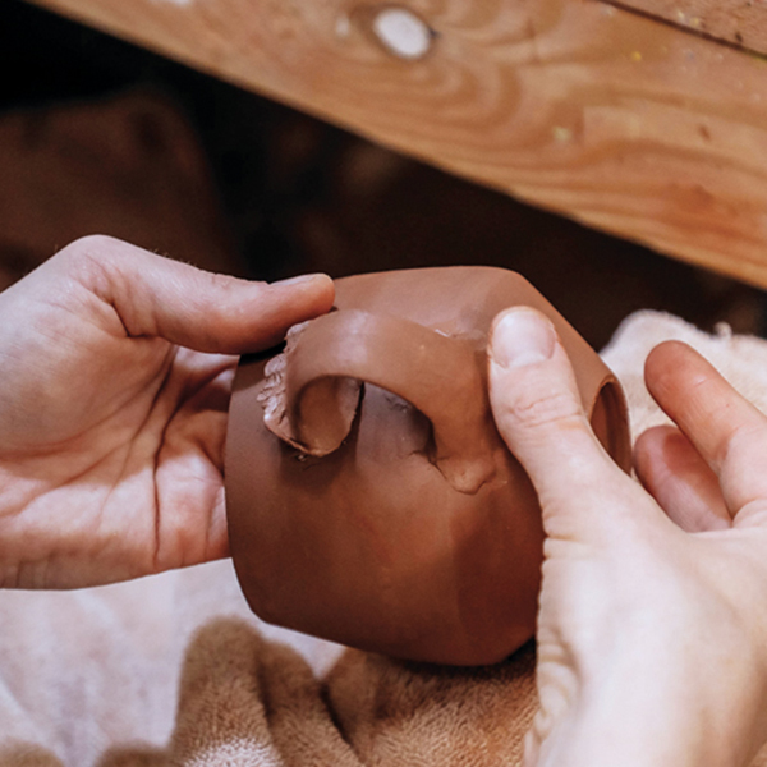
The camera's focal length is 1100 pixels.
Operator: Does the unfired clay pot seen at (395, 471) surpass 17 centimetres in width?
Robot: Nope
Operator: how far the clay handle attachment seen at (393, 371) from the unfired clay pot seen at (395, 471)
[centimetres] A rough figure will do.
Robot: roughly 3 centimetres
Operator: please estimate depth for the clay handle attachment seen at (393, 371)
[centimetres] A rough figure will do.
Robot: It's roughly 28 centimetres from the lens.
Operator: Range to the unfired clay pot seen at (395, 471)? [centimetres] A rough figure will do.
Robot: 30 centimetres or so.
